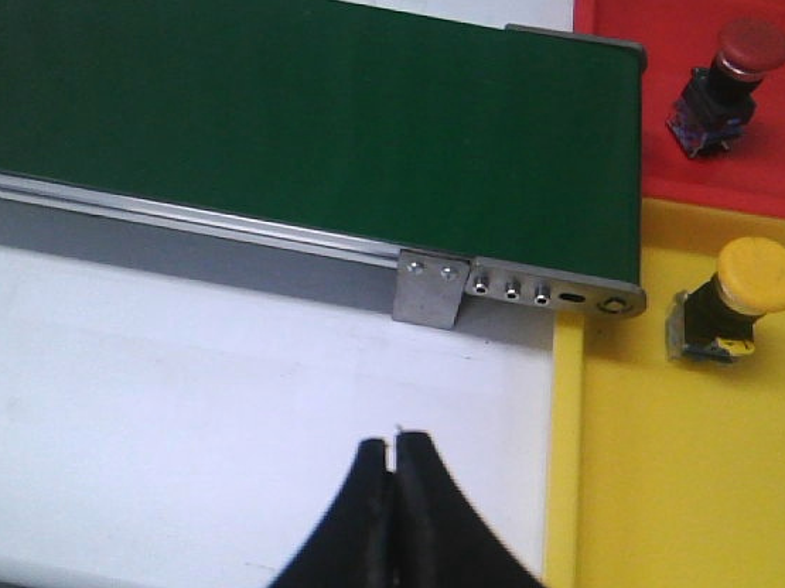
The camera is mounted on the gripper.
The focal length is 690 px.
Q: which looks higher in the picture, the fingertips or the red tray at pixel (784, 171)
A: The red tray at pixel (784, 171)
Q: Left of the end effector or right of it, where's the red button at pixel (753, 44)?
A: Right
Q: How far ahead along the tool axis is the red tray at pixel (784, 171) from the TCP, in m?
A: About 0.340 m
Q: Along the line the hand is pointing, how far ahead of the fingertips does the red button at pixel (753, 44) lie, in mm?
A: About 305 mm
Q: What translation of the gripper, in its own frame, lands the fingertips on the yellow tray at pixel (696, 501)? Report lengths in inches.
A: 5.6 in right, then 5.4 in down, then 7.3 in forward
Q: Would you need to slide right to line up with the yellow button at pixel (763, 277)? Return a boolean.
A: True
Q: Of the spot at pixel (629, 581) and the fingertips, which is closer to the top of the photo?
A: The fingertips
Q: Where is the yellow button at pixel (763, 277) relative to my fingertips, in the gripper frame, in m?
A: 0.162 m right, then 0.029 m down, then 0.199 m forward
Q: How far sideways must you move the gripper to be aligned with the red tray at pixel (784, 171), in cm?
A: 24.0 cm right
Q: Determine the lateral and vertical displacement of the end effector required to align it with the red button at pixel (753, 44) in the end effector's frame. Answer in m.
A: 0.190 m right, then 0.067 m up
